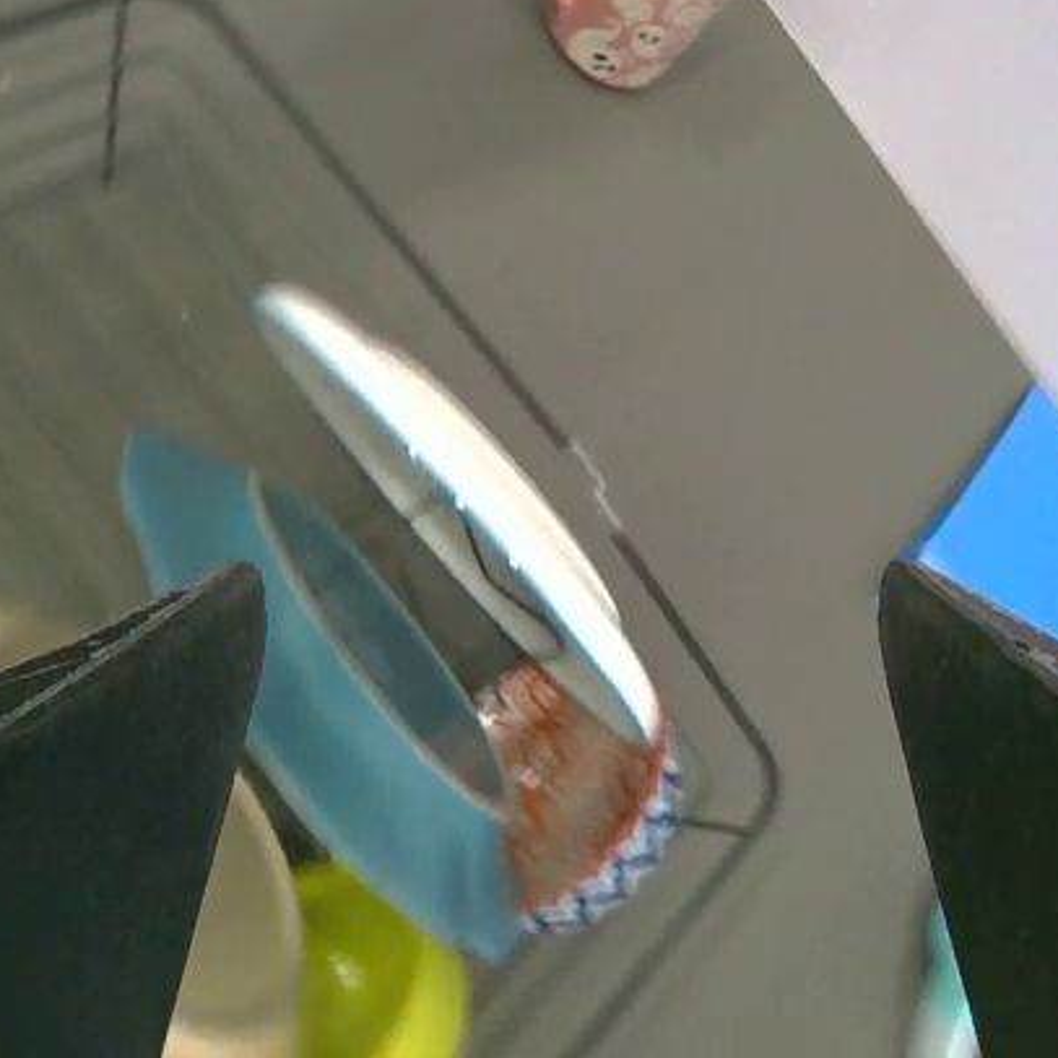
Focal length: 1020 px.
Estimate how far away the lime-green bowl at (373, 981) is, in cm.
32.1
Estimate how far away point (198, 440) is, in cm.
44.9
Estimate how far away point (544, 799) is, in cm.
42.8
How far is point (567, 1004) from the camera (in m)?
0.454
